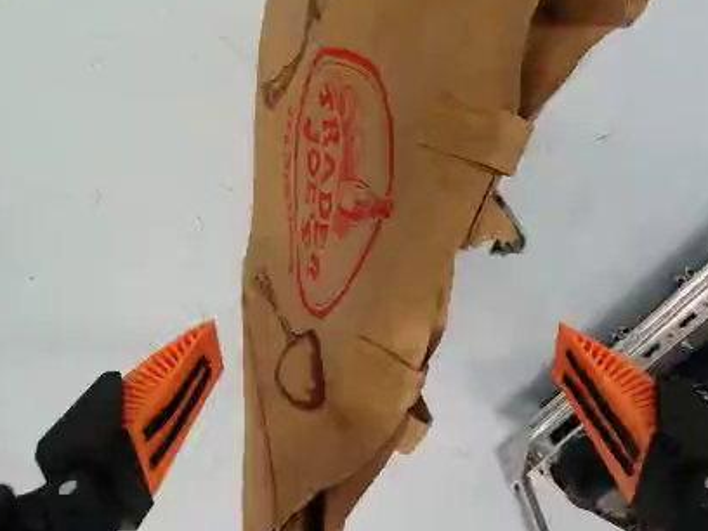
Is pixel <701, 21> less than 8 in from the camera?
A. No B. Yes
A
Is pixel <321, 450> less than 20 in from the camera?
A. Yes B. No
A
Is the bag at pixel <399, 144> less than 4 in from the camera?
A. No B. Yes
A
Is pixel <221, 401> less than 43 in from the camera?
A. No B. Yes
B
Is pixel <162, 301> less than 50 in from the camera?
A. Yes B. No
A
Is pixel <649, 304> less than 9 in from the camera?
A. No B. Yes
A
